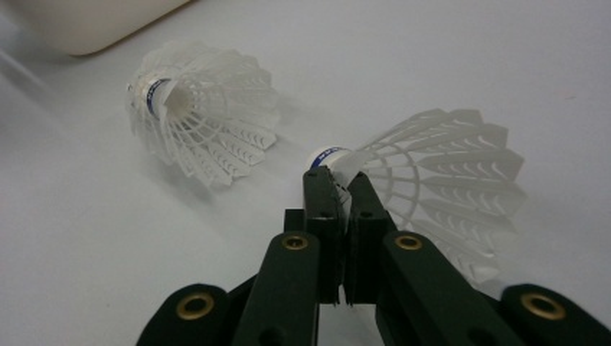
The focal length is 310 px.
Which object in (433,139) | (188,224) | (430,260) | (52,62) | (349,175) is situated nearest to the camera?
(430,260)

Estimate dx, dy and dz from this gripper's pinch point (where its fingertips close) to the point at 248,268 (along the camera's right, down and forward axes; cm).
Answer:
(-3.3, 3.4, 1.9)

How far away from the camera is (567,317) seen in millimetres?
52

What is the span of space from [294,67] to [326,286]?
0.588 feet

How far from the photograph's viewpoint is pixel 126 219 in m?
0.157

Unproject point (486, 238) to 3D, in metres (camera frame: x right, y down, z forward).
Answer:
(0.060, 0.022, 0.103)

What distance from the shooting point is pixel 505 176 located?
116 millimetres

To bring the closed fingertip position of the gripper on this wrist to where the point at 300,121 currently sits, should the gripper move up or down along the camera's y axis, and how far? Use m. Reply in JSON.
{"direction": "up", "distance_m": 0.037}

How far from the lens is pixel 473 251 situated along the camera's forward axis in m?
0.101

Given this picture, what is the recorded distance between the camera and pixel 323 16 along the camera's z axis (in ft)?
0.863

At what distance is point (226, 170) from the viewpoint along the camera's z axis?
167 mm

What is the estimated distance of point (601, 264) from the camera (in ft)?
0.376

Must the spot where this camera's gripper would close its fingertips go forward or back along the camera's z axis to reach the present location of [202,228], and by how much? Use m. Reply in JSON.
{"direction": "forward", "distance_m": 0.035}

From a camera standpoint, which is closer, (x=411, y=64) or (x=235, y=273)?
(x=235, y=273)

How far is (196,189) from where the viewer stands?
0.164 m

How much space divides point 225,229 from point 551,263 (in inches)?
5.24

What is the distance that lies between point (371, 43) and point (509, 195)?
156 millimetres

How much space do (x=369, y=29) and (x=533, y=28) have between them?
11.1 cm

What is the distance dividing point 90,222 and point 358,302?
148 millimetres

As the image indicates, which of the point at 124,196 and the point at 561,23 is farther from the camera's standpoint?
the point at 561,23

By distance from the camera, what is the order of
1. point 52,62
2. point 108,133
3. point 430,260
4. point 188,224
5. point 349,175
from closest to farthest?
1. point 430,260
2. point 349,175
3. point 188,224
4. point 108,133
5. point 52,62

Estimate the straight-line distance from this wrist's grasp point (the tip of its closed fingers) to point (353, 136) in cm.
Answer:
6.8

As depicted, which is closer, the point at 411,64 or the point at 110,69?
the point at 411,64

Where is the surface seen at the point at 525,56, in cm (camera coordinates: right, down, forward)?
(13.8, -7.3, 19.5)

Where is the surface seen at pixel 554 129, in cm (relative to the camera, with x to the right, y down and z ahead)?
(12.5, -2.2, 15.6)

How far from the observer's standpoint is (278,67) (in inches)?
8.86

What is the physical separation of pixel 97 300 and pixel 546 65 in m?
0.268
